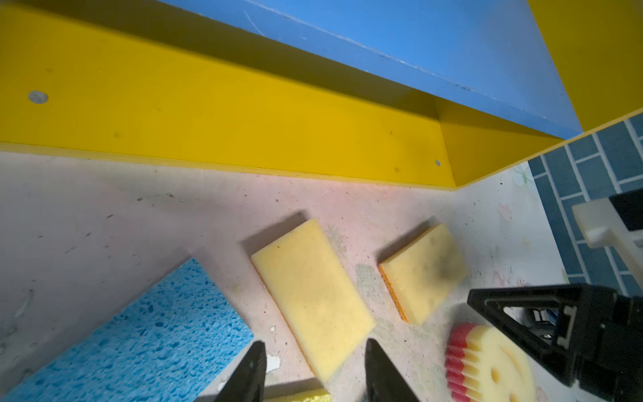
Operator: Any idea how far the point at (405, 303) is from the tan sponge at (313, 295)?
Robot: Around 108 millimeters
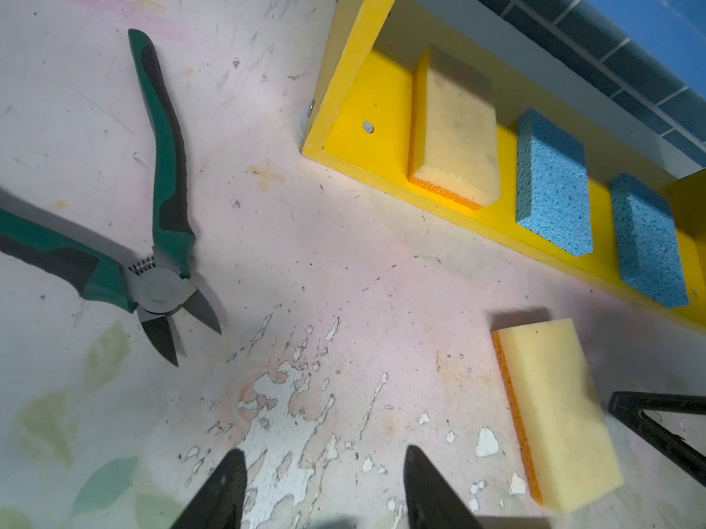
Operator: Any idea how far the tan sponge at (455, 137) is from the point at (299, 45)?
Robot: Around 140 millimeters
